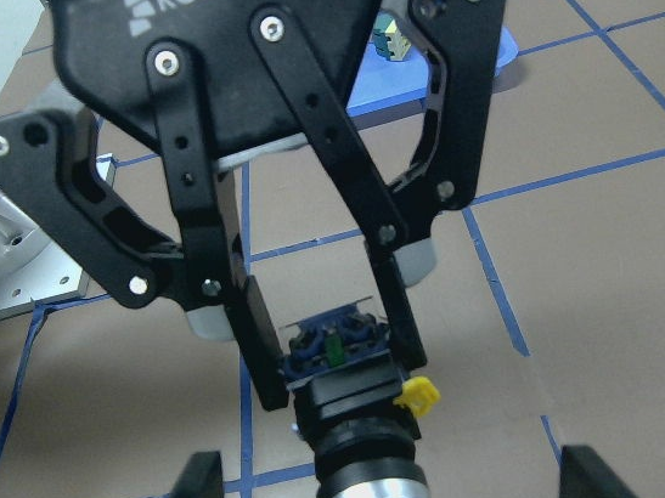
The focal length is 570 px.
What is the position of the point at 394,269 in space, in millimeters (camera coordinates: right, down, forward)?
(17, 6, 155)

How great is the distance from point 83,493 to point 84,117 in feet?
1.424

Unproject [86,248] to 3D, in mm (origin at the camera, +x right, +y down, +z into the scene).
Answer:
(-63, 0, 148)

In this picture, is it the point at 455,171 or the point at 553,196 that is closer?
the point at 455,171

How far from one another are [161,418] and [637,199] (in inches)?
19.09

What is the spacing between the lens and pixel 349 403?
0.153 meters

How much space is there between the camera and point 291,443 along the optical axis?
0.458 m

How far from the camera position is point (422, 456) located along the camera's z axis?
1.393 feet

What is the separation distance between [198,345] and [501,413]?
28.8 cm

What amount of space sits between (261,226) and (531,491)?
1.264 ft

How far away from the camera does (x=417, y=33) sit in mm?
136

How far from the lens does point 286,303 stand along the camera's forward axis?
0.557 meters

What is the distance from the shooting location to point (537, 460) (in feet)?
1.312

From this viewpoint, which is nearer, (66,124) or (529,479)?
(66,124)

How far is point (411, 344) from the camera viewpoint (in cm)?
16.5

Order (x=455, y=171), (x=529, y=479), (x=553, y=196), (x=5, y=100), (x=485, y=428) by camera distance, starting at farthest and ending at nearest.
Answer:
1. (x=5, y=100)
2. (x=553, y=196)
3. (x=485, y=428)
4. (x=529, y=479)
5. (x=455, y=171)

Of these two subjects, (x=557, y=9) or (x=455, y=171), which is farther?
(x=557, y=9)

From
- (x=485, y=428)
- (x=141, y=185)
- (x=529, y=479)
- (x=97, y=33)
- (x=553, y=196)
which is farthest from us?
(x=141, y=185)

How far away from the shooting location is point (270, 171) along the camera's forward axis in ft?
2.295

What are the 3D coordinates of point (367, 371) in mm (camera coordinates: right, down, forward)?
(10, 34, 157)

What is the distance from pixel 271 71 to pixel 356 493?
103 millimetres

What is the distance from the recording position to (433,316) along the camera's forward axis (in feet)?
1.648

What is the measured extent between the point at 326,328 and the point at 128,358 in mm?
451
